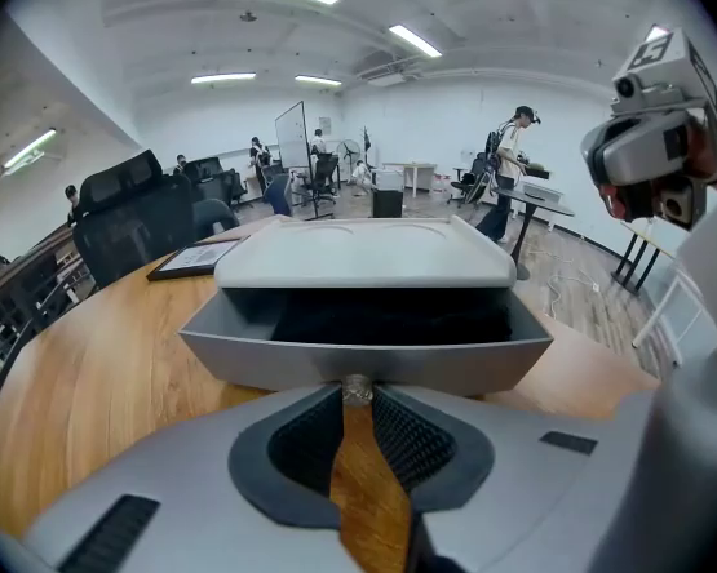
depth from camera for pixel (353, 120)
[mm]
4573

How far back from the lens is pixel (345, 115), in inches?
181.6

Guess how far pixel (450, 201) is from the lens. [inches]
145.8

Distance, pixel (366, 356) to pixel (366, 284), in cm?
5.0

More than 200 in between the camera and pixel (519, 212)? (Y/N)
N

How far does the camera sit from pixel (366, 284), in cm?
12.9

